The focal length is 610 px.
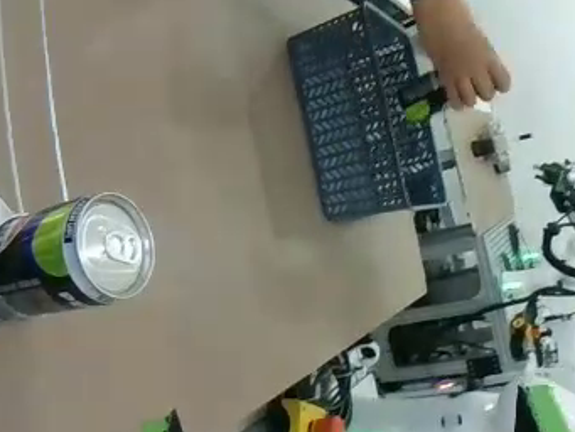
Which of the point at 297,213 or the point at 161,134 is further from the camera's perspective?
the point at 297,213

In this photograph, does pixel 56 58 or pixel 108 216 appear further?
pixel 56 58

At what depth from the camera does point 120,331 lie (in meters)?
0.484

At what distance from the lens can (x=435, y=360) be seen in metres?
2.991

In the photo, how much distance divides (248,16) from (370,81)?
18.7cm

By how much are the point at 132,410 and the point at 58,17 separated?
0.338m

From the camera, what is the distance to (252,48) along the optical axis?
0.778 metres

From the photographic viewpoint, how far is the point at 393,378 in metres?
3.052

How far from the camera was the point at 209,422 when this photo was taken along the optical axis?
554 millimetres

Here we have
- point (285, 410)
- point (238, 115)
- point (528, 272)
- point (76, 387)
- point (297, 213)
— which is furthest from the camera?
point (528, 272)

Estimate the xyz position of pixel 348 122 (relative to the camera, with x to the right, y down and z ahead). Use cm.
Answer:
(8.3, -13.0, 83.3)

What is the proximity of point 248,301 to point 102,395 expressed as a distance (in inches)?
9.23

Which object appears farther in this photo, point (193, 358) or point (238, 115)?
point (238, 115)

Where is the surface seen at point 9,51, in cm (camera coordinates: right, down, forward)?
(-21.9, -12.9, 43.4)

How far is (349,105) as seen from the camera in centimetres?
83.1

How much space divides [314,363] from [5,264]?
1.654 feet

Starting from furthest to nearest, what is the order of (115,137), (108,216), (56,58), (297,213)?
1. (297,213)
2. (115,137)
3. (56,58)
4. (108,216)

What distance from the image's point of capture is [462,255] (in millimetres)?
3079

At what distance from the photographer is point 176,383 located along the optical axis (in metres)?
0.526

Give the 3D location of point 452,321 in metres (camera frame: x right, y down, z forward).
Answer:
(0.829, 0.529, 2.951)

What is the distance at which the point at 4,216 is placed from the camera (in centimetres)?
39.5

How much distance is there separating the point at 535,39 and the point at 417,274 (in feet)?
12.259

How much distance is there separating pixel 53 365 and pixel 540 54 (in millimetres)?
4502
